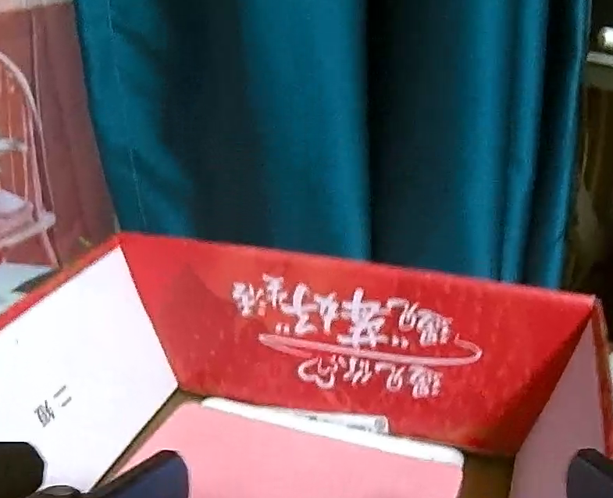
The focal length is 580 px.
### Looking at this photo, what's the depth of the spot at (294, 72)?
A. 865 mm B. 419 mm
B

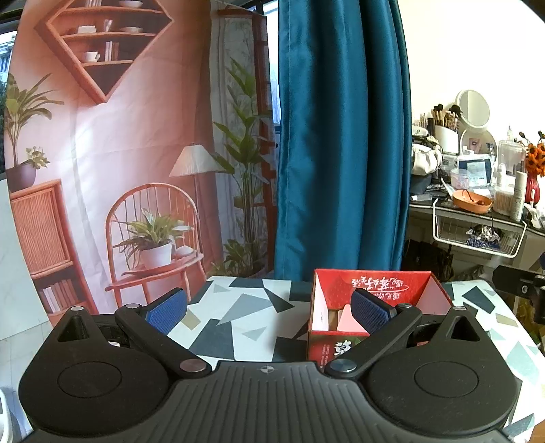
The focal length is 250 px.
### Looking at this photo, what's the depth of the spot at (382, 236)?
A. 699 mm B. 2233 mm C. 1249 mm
A

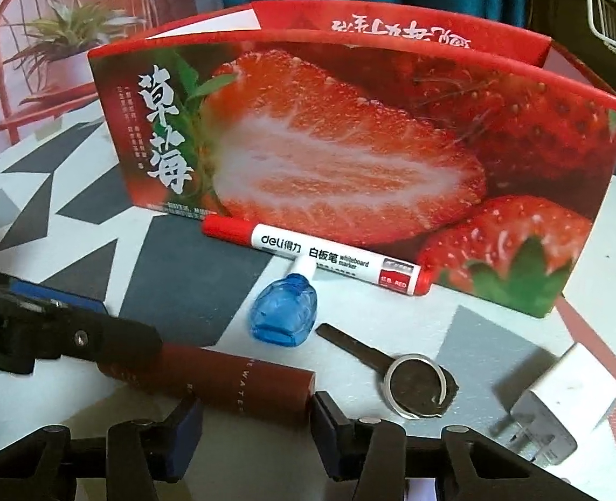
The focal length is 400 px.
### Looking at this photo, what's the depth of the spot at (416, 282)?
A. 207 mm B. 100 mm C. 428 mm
A

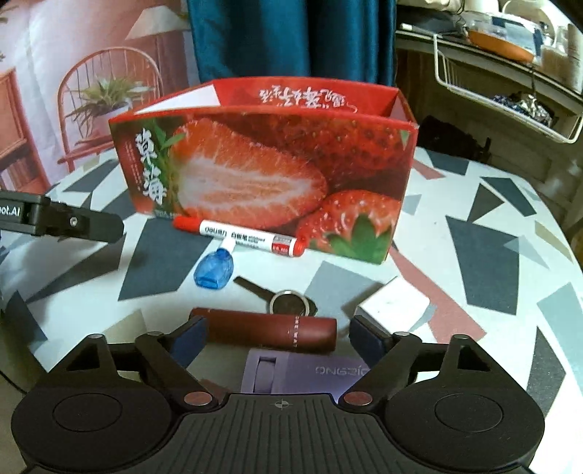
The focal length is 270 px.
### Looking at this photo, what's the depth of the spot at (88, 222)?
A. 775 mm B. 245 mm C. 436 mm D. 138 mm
D

